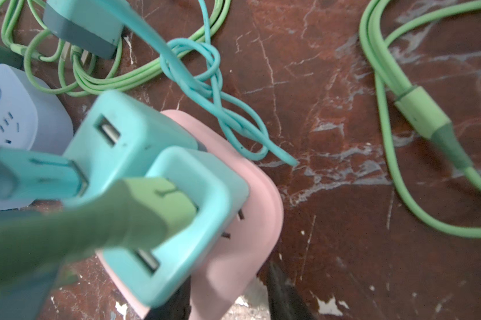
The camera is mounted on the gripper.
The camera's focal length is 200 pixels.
Suppose the teal charger plug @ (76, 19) is rotated so it points at the pink power strip. Does it then point left or right in the camera's view? -> right
Gripper's leading side when heading for the teal charger plug, camera view: left or right? -> left
To bring the camera into contact with one of the pink power strip or the teal charger plug, which needs less travel? -> the pink power strip
To make 'the pink power strip is ___ the camera than the teal charger plug' true, which would you put in the blank, farther from or closer to? -> closer to
After mirroring the image top-to-bottom, which would appear higher, the pink power strip or the teal charger plug? -> the pink power strip
Suppose the wrist-camera picture is spun 180 degrees. Of the teal charger plug or the pink power strip, which ends up closer to the image's bottom? -> the teal charger plug
